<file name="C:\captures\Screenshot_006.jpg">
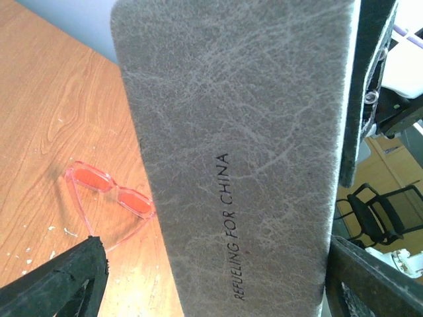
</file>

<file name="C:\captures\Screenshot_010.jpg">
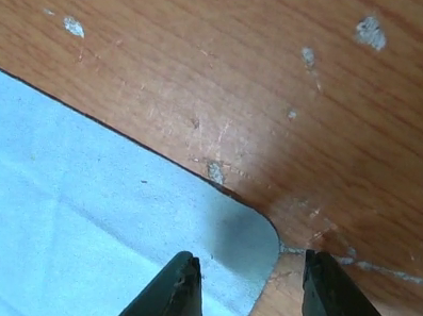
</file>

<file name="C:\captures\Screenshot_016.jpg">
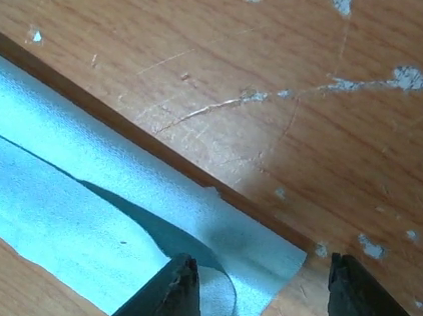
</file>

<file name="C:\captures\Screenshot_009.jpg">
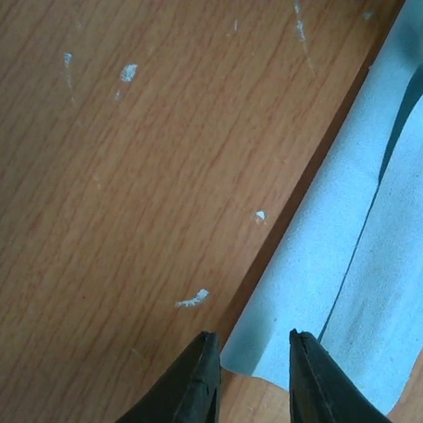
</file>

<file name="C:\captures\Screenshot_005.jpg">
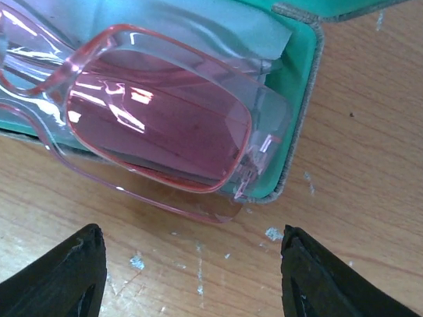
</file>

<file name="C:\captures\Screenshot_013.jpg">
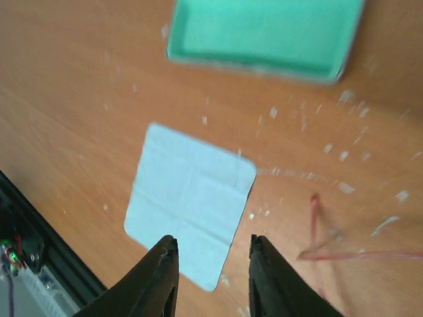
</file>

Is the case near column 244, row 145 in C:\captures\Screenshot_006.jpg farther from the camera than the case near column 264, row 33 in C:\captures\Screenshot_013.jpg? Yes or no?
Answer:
no
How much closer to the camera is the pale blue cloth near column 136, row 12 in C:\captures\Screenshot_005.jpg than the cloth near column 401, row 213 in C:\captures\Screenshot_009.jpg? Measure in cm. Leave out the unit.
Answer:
2.6
